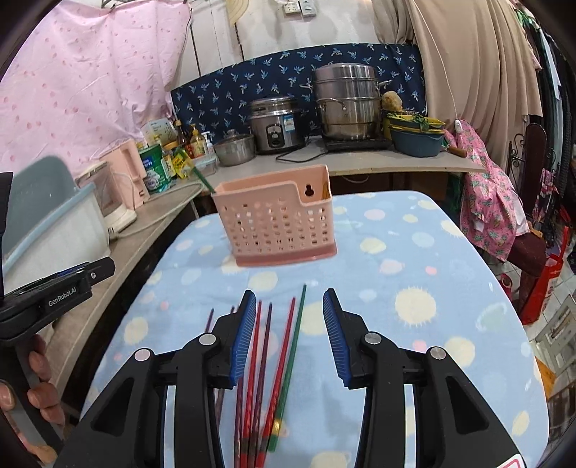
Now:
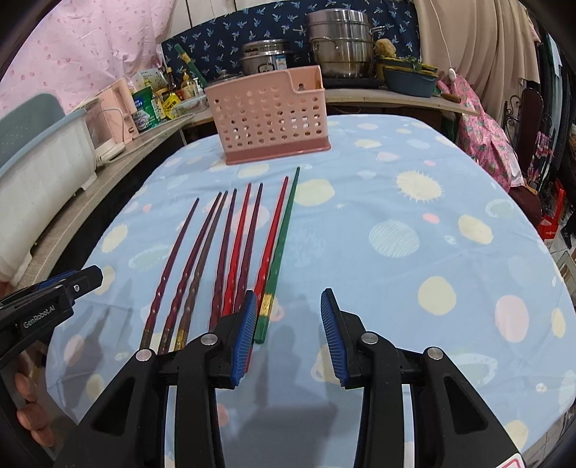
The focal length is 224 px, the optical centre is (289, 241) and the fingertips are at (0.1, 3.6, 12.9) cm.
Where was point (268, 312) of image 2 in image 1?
[278, 432]
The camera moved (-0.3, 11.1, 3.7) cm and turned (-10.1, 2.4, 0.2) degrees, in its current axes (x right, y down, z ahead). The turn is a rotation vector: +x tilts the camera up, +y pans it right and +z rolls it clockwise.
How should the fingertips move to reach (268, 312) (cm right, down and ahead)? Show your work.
Match in image 1: (278, 432)
Lens distortion: too large to triangulate
Depth ≈ 16.3 cm
Right of the camera ≈ -1.6 cm
Down from the camera ≈ 5.4 cm
Offset = (right, down, depth) - fingertips = (-1.6, 5.4, 16.3) - (0.1, 3.6, 12.9) = (-1.7, 1.8, 3.4) cm
Would the fingertips close on that exact spot? no
